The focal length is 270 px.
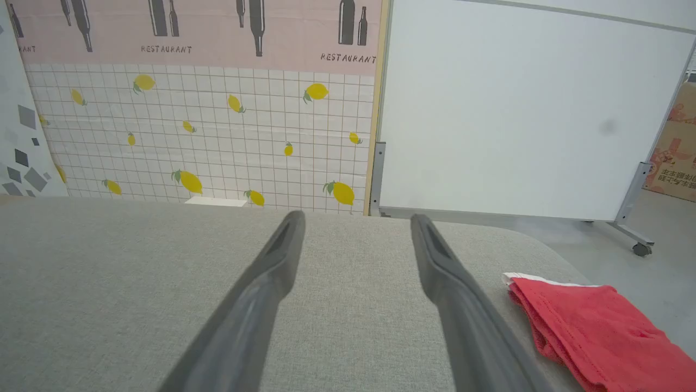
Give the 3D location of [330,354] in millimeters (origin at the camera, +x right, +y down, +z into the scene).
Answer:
(-15, 142, 235)

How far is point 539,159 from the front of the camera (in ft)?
3.474

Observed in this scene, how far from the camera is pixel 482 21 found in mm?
895

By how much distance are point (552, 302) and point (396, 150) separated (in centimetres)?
85.4

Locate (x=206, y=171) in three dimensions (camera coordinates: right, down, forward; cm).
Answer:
(-52.5, -8.5, 99.4)

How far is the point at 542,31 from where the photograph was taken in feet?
2.941

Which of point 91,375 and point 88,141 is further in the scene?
point 88,141

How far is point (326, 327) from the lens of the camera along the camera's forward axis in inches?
10.22

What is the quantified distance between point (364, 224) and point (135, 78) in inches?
37.41

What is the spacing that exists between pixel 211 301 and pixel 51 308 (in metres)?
0.159

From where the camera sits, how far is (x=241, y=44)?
82.2 centimetres

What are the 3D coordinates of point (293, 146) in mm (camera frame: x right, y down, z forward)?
(-187, -167, 937)

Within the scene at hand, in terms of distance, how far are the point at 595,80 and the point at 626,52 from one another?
0.134 m

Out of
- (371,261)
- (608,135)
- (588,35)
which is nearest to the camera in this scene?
(371,261)

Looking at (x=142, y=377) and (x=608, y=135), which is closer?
(x=142, y=377)

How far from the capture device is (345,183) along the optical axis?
3.196 feet

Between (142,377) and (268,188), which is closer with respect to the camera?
(142,377)

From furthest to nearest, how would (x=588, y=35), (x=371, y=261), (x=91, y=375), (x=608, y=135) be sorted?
(x=608, y=135) > (x=588, y=35) > (x=371, y=261) > (x=91, y=375)

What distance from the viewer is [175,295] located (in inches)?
11.11

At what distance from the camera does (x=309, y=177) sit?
976mm

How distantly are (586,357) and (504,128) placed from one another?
0.977 m

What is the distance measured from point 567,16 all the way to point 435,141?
598 mm

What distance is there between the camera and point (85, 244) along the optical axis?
0.355m
